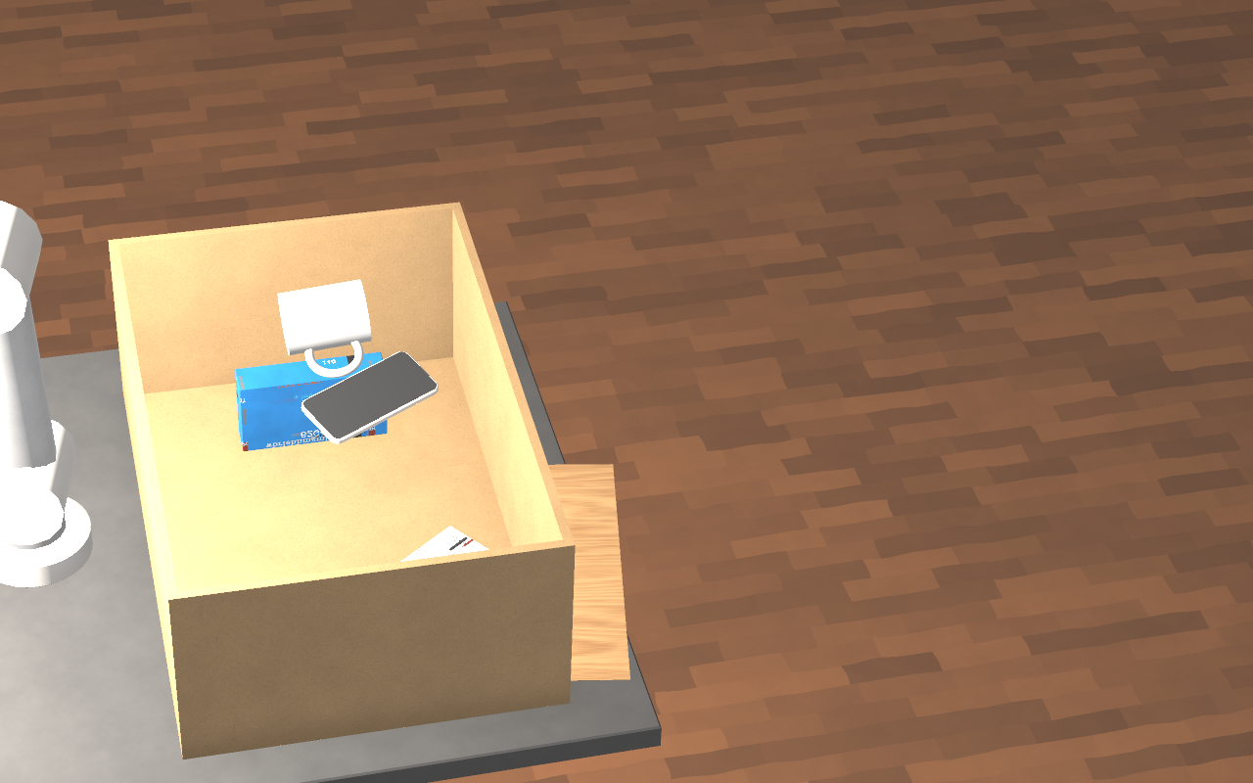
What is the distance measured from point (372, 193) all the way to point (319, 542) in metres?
1.761

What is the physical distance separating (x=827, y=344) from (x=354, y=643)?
1.833m

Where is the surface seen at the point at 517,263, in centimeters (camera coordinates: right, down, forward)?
(-18.0, -21.1, 463.1)

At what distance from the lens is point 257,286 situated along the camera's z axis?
10.569 ft

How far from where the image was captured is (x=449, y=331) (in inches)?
131.04

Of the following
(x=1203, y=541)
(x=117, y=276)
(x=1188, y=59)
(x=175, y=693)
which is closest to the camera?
(x=175, y=693)

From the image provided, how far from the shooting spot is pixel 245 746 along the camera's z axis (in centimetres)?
284.1

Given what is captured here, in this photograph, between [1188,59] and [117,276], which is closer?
[117,276]

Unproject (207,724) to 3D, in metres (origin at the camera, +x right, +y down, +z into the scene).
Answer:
(-0.419, 0.333, 2.810)

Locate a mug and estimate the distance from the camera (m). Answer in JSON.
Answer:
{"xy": [326, 322], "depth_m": 3.147}

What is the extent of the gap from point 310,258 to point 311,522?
0.313 metres

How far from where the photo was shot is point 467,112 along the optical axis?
498.0 centimetres

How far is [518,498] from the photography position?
9.892 feet

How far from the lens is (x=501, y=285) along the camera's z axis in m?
4.584

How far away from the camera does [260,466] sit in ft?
10.451

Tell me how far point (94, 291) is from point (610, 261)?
0.841 meters

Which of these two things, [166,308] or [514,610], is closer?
[514,610]

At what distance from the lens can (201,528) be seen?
10.172ft
